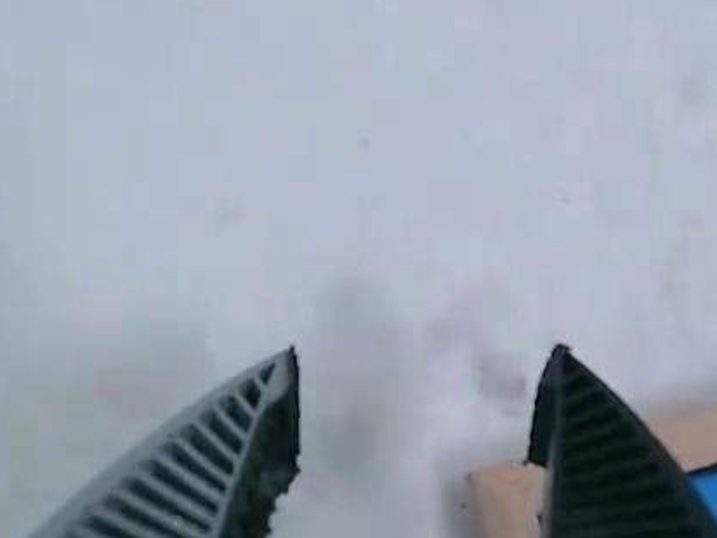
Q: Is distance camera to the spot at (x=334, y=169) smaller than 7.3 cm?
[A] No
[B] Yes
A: A
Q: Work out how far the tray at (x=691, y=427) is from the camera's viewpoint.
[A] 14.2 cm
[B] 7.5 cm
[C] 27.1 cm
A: A
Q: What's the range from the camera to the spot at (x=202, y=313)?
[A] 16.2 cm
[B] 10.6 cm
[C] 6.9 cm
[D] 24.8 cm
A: A
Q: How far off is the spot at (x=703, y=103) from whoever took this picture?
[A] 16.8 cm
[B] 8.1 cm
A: A
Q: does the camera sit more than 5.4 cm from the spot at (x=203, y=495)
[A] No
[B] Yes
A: B
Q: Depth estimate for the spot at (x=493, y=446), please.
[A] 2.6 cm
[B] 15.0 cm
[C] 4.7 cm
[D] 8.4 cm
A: B
